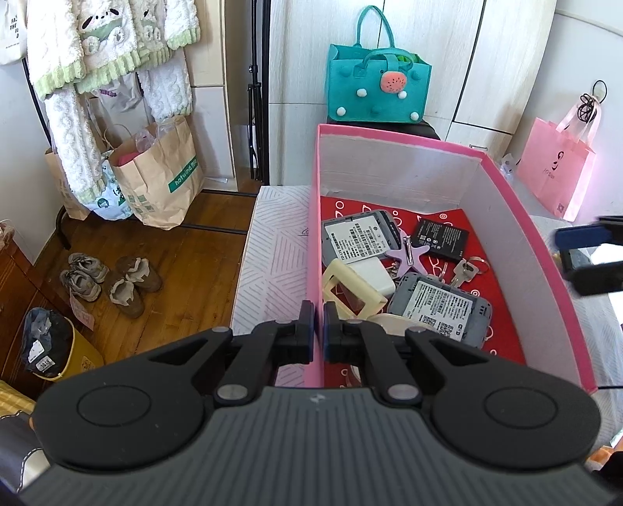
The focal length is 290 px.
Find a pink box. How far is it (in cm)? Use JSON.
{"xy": [518, 230], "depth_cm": 23.8}
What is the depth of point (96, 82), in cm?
46.8
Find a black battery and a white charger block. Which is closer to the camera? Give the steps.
Black battery: at (442, 238), depth ~ 30.9 cm
White charger block: at (376, 274), depth ~ 26.6 cm
Compare the depths: 26.6 < 30.9
Closer to the camera: white charger block
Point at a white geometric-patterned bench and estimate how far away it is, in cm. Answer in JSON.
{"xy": [273, 253], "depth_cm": 29.6}
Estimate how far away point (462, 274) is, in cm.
27.5
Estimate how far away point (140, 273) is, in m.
0.954
